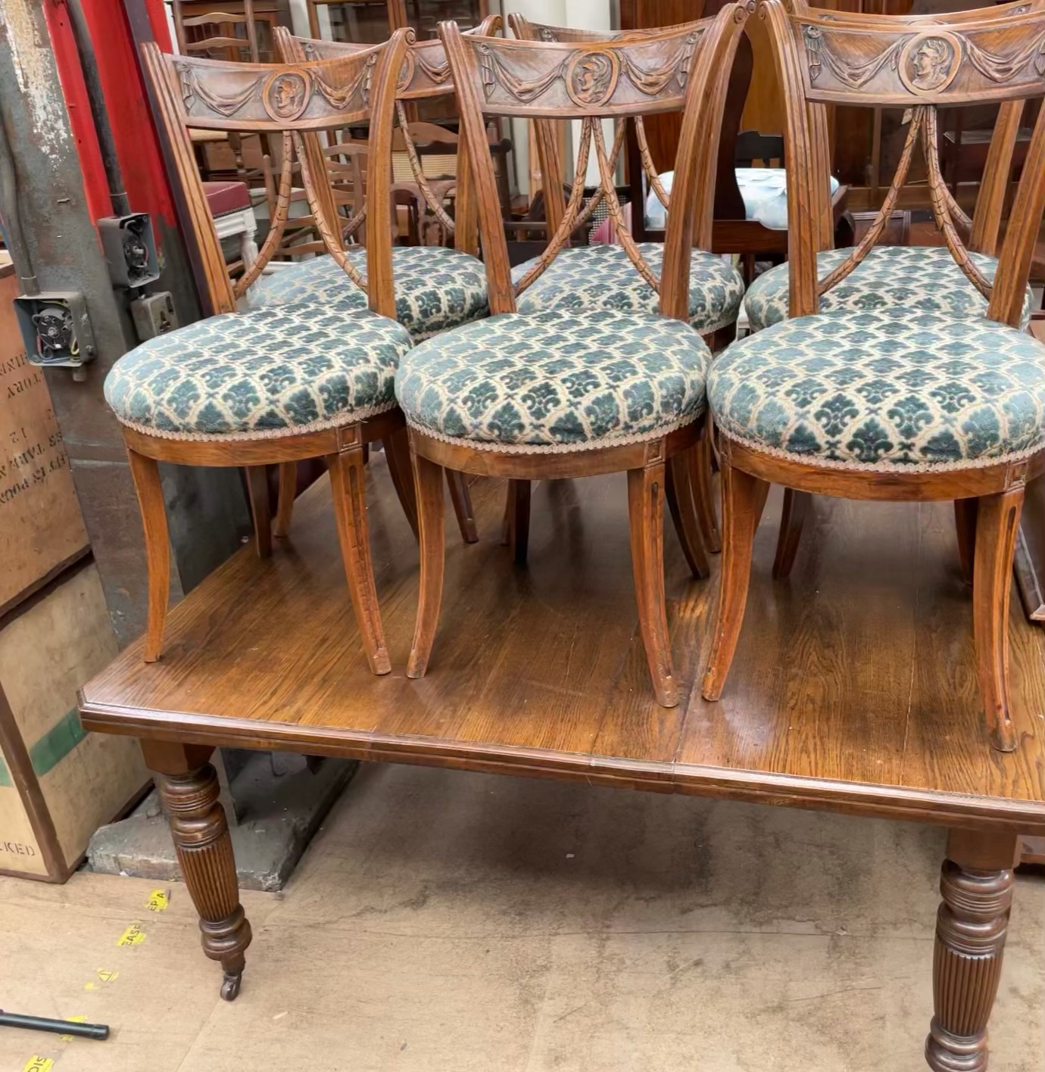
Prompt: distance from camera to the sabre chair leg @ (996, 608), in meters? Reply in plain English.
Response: I'd estimate 2.23 metres.

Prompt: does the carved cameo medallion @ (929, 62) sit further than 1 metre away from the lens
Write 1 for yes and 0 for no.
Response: 1

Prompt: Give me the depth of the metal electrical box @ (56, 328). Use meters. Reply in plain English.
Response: It's roughly 2.64 metres from the lens.

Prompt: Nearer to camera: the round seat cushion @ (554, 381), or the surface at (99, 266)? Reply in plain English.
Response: It's the round seat cushion @ (554, 381).

